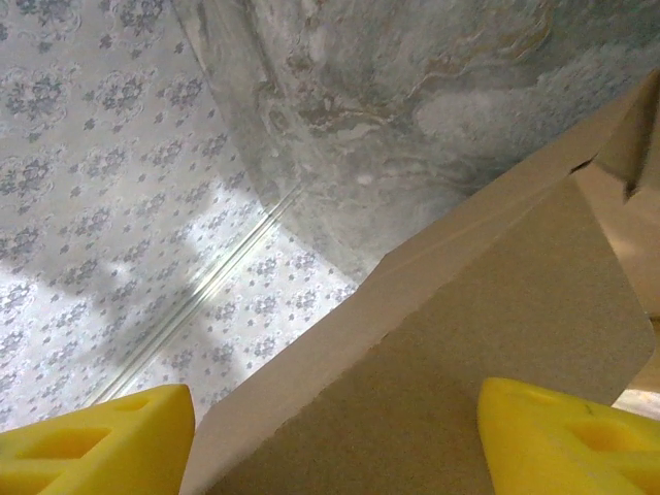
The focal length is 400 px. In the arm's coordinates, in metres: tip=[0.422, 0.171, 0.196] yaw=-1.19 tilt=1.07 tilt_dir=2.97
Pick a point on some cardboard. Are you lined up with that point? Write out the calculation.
Cardboard: at (532, 286)
Spot straight below the gripper: above the image
Offset right in the image ≈ 0.021 m
Offset up in the image ≈ -0.012 m
Image right, in the arm's axes = (cos(yaw), sin(yaw)) = (cos(-1.19), sin(-1.19)) = (0.372, -0.928)
Image up, in the arm's axes = (-sin(yaw), cos(yaw)) = (0.928, 0.372)
Move = offset right · image right + offset up · image up = 0.021 · (0.372, -0.928) + (-0.012) · (0.928, 0.372) = (-0.003, -0.024) m
New position = tip + move = (0.422, 0.171) + (-0.003, -0.024) = (0.419, 0.147) m
Length of the move = √((-0.003)² + (-0.024)²) = 0.024 m
Lined up (within 0.02 m)? 0.024 ≥ 0.02, so no
